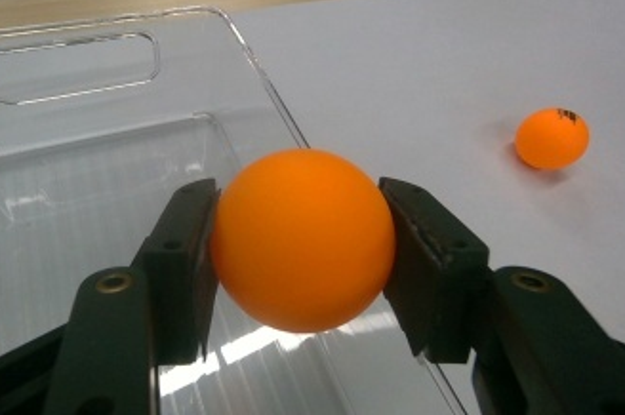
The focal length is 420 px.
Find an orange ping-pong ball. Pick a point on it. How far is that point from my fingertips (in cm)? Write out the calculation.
Where the fingertips would meet: at (292, 214), depth ~ 11.4 cm
Orange ping-pong ball: at (303, 231), depth ~ 7.0 cm
Ahead = object depth - fingertip depth = 7.0 - 11.4 = -4.4 cm
Right of the fingertips ~ -0.2 cm
Down from the fingertips ~ 0.0 cm
Distance = sqrt(ahead**2 + right**2 + down**2) = sqrt((-4.4)**2 + (-0.2)**2 + 0.0**2) = 4.4 cm
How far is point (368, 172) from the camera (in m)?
0.264
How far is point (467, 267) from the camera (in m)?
0.061
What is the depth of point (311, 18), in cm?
35.5
